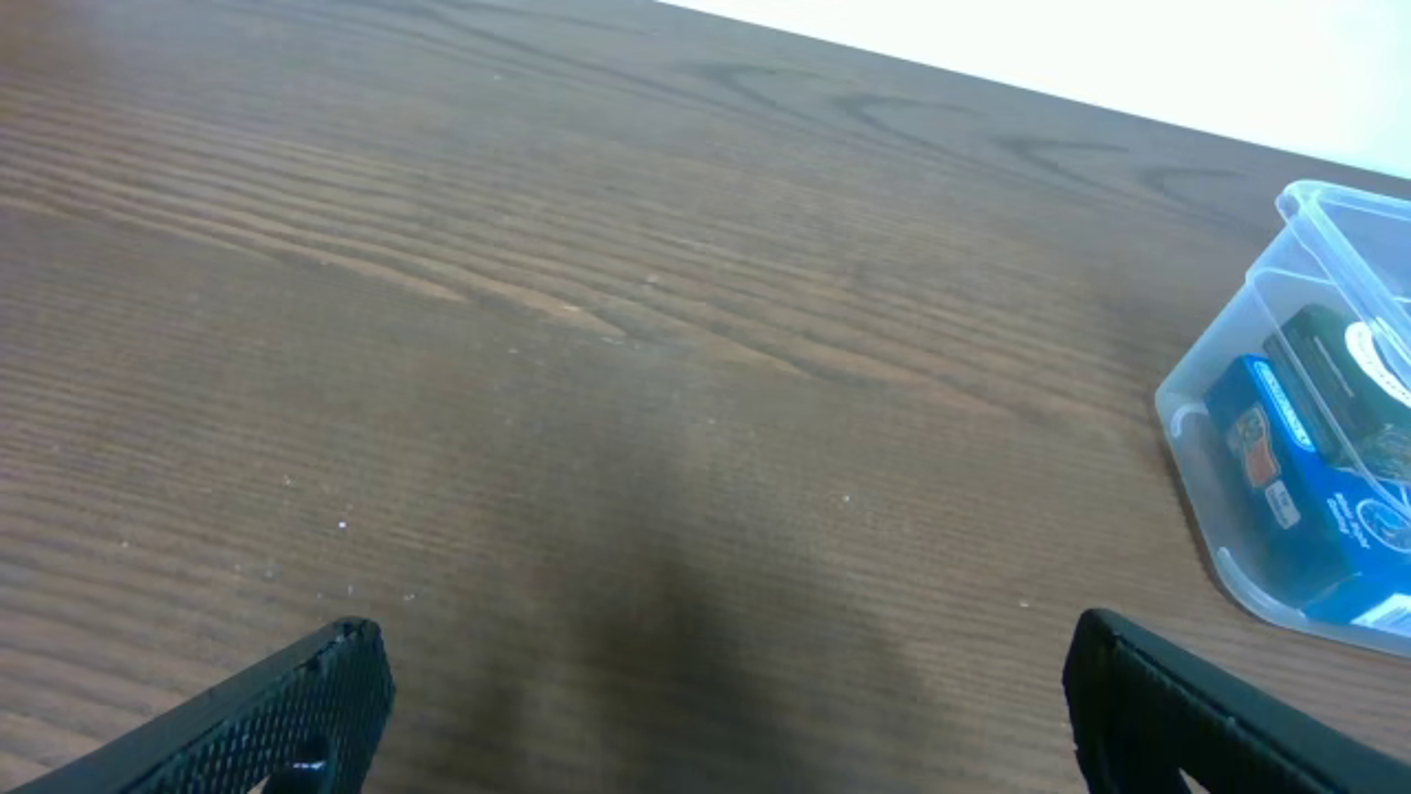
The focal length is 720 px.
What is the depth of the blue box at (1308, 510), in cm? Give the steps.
Physical size ≈ 4.0 cm
Opposite edges: (1253, 559), (1352, 471)
Apparent size = sqrt((1352 - 1253)^2 + (559 - 471)^2) = 132 px
Distance = focal length * physical size / apparent size = 720 * 4.0 / 132 = 21.8 cm
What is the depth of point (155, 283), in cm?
25.6
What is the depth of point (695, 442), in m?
0.251
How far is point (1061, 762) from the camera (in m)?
0.198
